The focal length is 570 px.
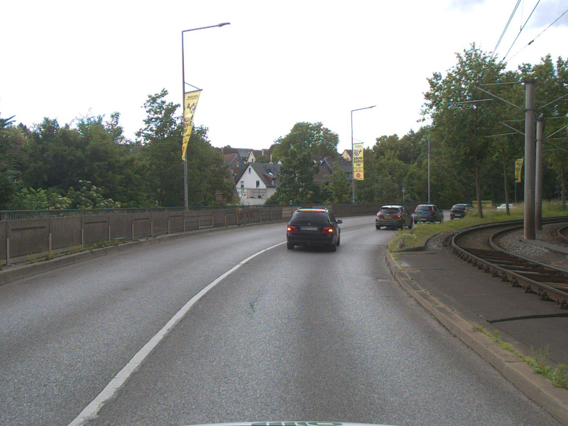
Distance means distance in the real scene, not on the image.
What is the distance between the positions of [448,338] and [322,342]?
1.60m

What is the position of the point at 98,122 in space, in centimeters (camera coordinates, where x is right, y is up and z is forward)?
(-1120, 519, 3420)

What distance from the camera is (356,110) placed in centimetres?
5942

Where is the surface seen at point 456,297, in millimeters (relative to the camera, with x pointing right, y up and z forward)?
(2783, -1296, 9341)

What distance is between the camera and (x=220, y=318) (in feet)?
25.9

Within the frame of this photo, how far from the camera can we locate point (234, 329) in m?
7.28

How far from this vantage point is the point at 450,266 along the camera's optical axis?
44.5 ft

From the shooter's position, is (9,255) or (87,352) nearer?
(87,352)

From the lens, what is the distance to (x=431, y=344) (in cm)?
673

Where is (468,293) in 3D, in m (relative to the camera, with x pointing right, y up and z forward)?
(3.11, -1.29, 9.77)

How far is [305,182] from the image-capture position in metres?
63.3

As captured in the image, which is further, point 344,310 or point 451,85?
point 451,85

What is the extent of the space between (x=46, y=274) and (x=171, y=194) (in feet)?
97.6

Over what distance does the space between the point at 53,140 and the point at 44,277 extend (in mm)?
23954

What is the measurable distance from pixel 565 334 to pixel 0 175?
24482 millimetres

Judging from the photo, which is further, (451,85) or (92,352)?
(451,85)

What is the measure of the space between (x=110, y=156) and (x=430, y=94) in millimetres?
27299

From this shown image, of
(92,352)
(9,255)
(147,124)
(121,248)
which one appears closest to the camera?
(92,352)

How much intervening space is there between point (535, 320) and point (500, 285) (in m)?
3.04

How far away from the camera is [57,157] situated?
102 feet

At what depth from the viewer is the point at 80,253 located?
1482cm

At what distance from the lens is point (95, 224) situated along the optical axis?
55.6ft

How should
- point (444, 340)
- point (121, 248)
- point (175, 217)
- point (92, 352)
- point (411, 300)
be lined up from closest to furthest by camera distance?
point (92, 352) < point (444, 340) < point (411, 300) < point (121, 248) < point (175, 217)
